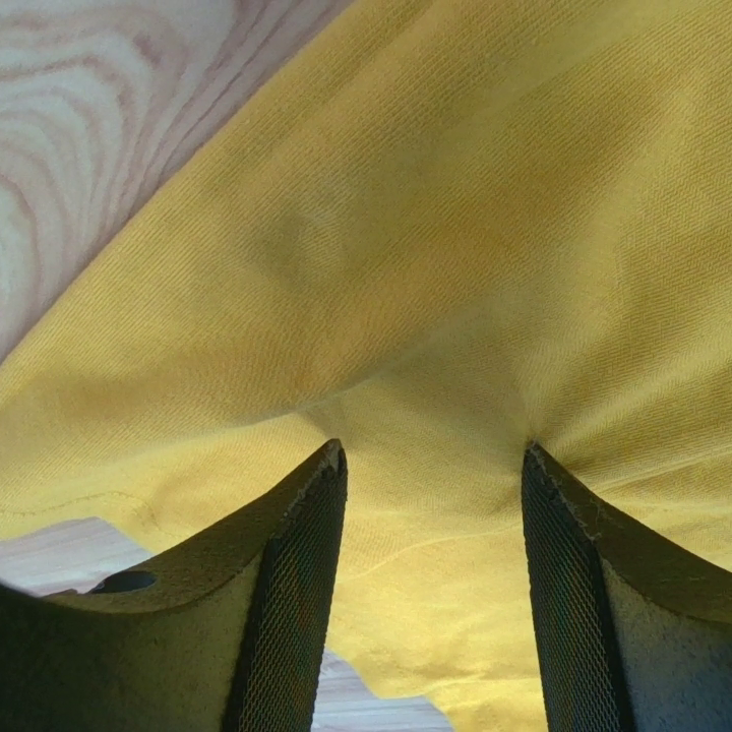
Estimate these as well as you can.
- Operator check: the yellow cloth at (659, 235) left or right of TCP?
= right
